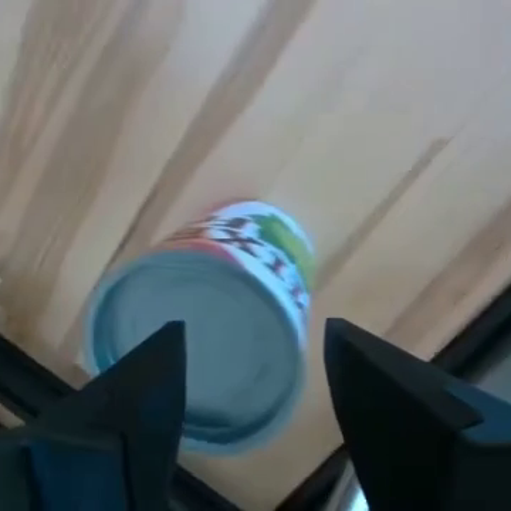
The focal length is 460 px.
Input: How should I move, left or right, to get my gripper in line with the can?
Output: left
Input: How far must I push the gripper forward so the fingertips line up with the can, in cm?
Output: 1.7
